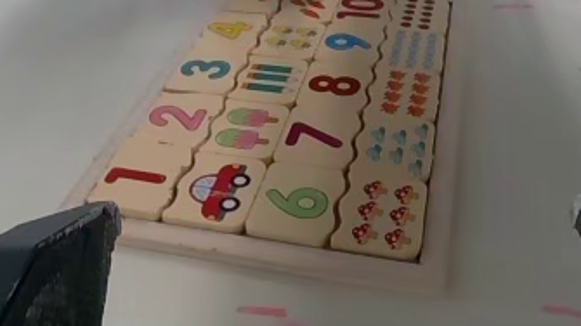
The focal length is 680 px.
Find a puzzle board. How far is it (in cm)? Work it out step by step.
Location: (290, 146)
Edges: (135, 110), (457, 149)
Apparent size = sqrt((457 - 135)^2 + (149 - 110)^2) = 324 px
Physical size ≈ 12.7 cm
Depth = focal length * physical size / apparent size = 680 * 12.7 / 324 = 26.7 cm
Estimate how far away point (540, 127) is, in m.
0.27
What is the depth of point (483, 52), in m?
0.31
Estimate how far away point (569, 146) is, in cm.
25.6
